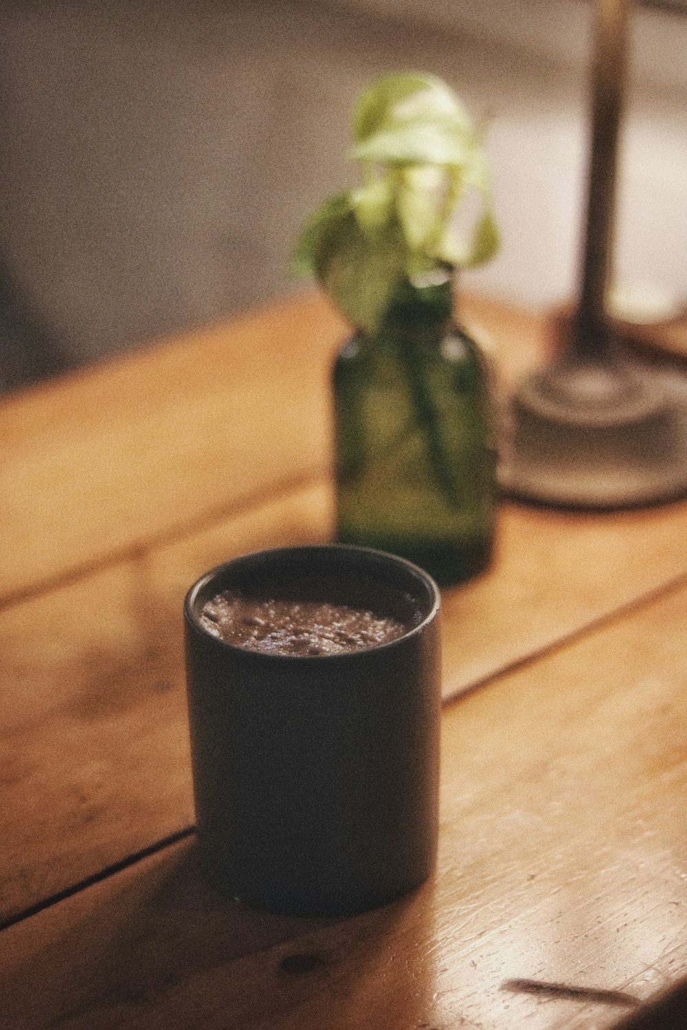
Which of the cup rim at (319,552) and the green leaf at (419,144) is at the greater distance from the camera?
green leaf
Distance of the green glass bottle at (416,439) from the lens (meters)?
0.794
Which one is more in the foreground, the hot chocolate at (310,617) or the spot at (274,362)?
hot chocolate at (310,617)
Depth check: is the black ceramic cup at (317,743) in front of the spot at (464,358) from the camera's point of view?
Yes
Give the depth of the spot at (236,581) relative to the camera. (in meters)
0.621
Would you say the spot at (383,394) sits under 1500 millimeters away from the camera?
Yes
